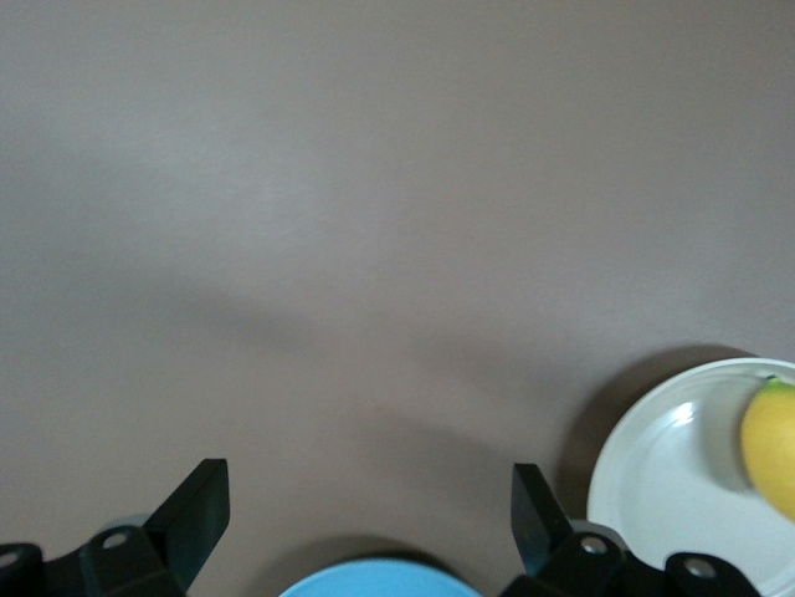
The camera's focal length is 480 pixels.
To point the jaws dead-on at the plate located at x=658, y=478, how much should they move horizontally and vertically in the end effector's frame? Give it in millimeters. right: 182 mm / down: 68 mm
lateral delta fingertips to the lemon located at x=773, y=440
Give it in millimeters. right: 235 mm
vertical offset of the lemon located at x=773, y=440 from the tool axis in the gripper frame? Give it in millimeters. down: 31 mm
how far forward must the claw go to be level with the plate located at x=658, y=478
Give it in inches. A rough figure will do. 6 in
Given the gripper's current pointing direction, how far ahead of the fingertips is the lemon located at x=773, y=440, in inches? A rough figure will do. 5 in
